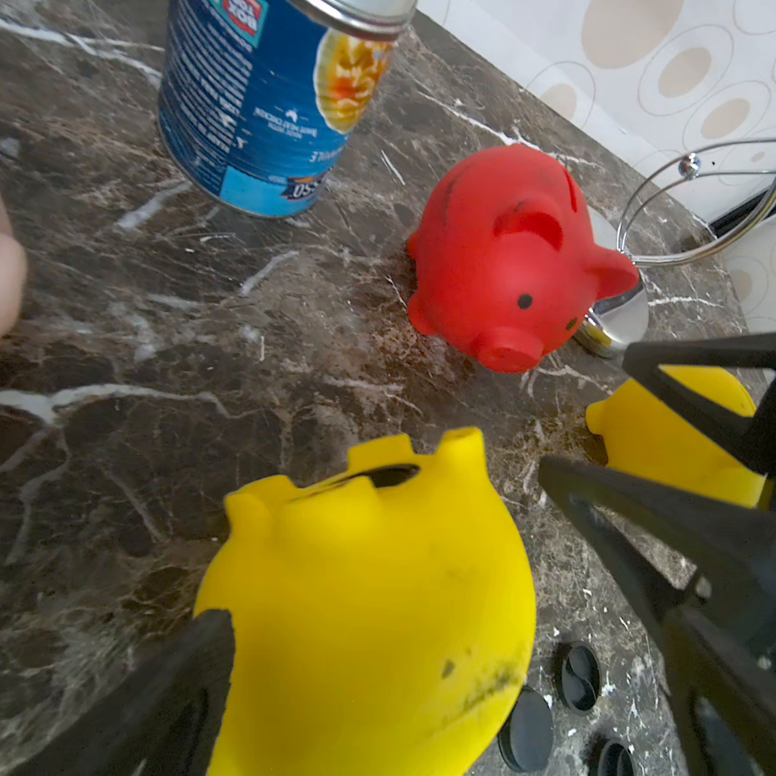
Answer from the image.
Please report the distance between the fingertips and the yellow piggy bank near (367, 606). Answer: ~29 millimeters
